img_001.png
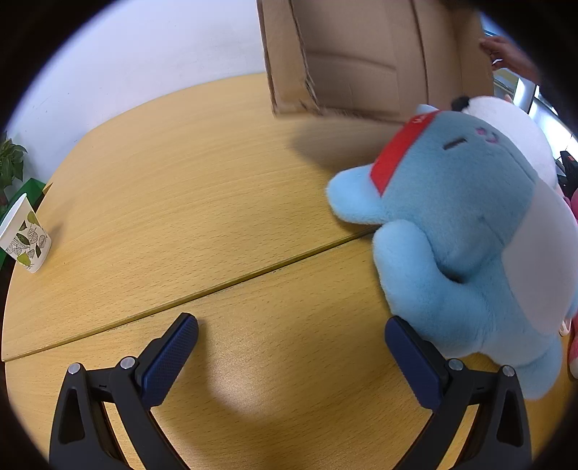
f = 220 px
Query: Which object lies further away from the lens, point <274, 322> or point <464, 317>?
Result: point <274, 322>
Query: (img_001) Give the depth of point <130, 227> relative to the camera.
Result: about 16.9 cm
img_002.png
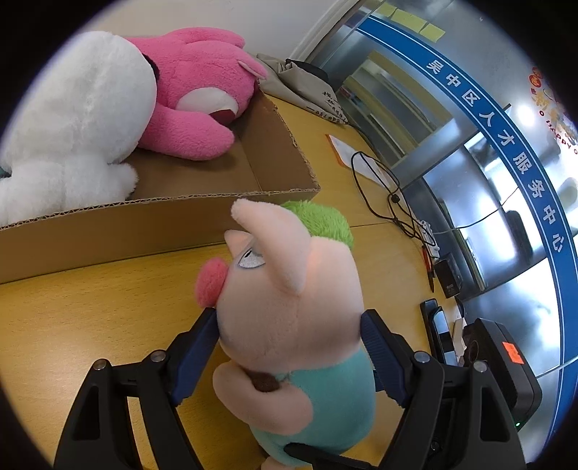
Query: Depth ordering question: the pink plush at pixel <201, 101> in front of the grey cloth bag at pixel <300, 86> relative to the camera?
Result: yes
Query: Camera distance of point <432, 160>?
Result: about 52.1 cm
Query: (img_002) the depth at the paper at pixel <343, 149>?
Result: about 47.7 cm
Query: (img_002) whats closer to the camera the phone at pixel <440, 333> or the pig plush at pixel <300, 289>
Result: the pig plush
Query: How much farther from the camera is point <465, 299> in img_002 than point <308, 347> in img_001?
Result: 38.0 cm
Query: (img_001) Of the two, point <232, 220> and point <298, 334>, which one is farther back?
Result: point <232, 220>
